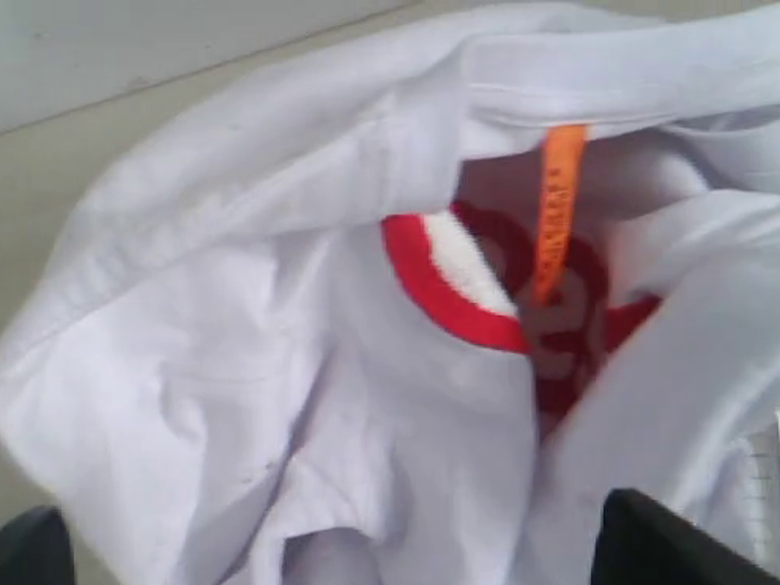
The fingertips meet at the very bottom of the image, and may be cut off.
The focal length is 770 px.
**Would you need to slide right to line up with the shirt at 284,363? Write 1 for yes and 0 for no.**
0

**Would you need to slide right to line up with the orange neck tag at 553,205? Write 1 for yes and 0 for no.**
1

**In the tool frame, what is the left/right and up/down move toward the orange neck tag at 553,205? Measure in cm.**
right by 6.9 centimeters and up by 3.1 centimeters

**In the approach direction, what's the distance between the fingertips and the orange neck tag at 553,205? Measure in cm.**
13.6 centimeters

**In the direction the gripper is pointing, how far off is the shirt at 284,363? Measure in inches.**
5.0 inches

